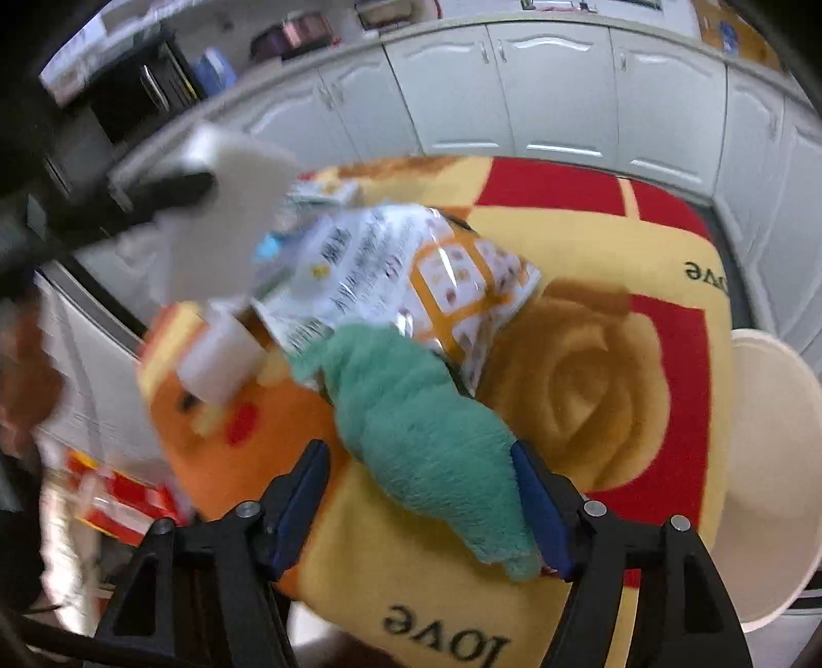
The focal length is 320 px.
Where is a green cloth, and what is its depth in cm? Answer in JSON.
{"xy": [437, 450], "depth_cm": 10.6}
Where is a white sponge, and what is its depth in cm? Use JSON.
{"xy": [206, 244], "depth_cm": 10.7}
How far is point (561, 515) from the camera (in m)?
0.069
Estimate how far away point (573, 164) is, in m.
1.020
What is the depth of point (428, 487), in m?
0.103
